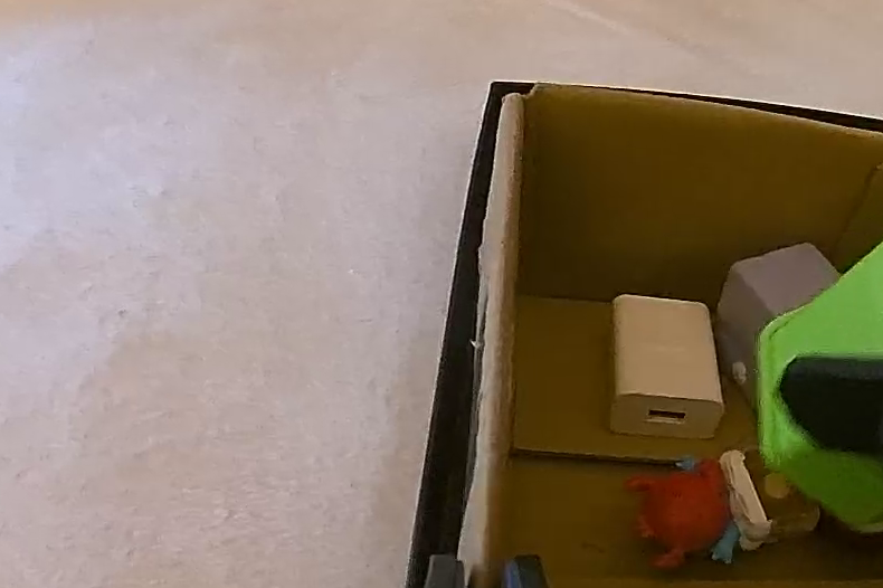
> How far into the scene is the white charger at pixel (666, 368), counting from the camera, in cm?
Around 27.8 centimeters
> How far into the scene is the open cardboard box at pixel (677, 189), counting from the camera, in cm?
Around 27.8 centimeters
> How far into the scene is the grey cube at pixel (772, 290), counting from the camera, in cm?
Around 27.3 centimeters
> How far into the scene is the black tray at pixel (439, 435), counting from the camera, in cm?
Around 27.8 centimeters
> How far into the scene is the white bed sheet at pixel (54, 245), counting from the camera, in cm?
Around 35.4 centimeters
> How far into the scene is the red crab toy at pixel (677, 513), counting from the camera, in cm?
Around 25.3 centimeters
